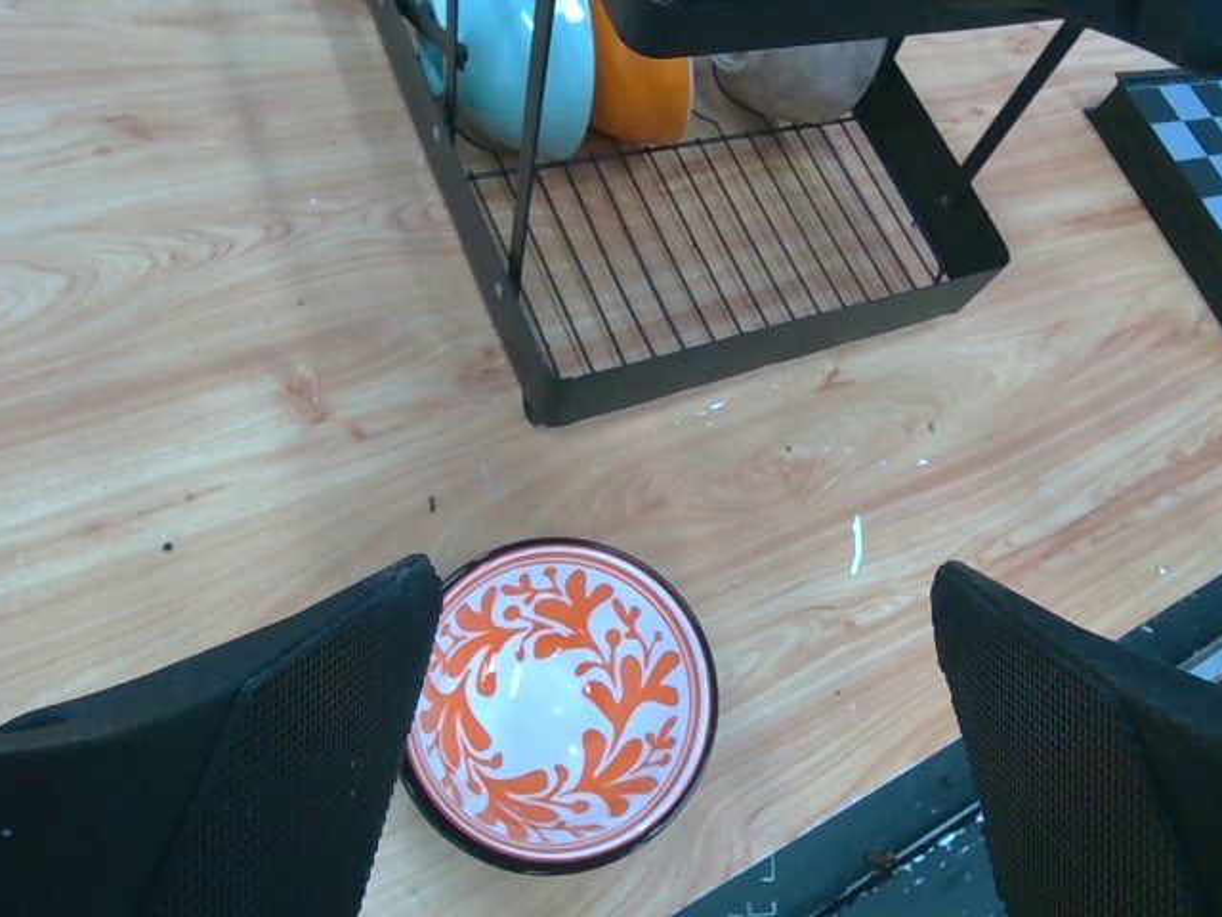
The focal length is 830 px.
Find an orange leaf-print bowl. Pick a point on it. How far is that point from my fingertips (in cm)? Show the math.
Where the fingertips would meet: pixel (682, 570), depth ≈ 14.9 cm
Orange leaf-print bowl: pixel (562, 730), depth ≈ 34.4 cm
Forward = object depth − fingertip depth = 34.4 − 14.9 = 19.5 cm
Right of the fingertips ≈ -5.1 cm
Down from the fingertips ≈ 9.1 cm
Straight-line distance = √(forward² + right² + down²) = √(19.5² + (-5.1)² + 9.1²) = 22.1 cm
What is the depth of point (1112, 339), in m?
0.56
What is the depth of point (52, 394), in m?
0.36
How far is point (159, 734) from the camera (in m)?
0.07
